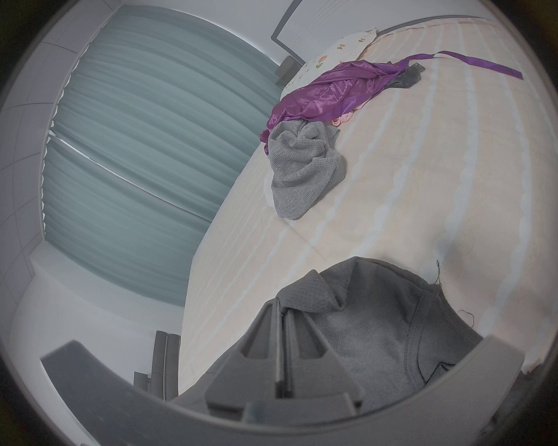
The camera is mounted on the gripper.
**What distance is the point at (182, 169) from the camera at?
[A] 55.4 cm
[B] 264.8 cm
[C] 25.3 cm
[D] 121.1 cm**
[D] 121.1 cm

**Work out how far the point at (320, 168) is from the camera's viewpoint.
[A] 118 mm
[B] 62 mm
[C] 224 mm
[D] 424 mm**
[C] 224 mm

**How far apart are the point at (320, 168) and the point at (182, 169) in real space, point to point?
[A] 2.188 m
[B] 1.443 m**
[B] 1.443 m

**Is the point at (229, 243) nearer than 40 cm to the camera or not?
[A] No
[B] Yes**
[A] No

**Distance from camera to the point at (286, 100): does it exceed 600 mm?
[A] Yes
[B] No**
[B] No

